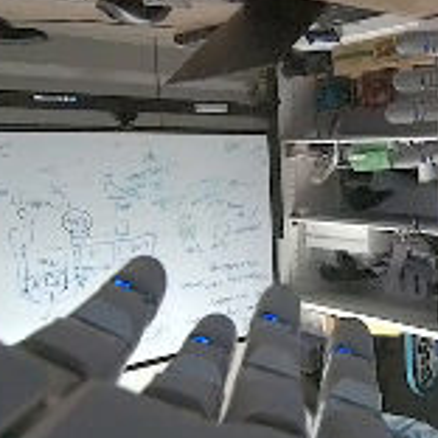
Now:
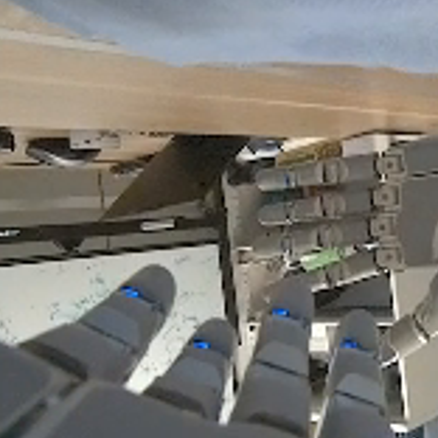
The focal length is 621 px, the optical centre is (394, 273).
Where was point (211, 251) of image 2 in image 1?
[261, 141]
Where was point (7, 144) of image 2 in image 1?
out of view
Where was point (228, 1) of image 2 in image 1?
out of view
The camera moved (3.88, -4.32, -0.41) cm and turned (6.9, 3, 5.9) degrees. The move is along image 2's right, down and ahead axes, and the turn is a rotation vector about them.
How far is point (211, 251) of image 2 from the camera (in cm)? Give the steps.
Same point in image 1: (261, 141)
Lens distortion: small, but non-square pixels can throw off triangulation
Depth by eye: about 234.3 cm
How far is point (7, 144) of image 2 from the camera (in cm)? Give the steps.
Same point in image 1: out of view, so can't triangulate
Depth by eye: about 95.8 cm
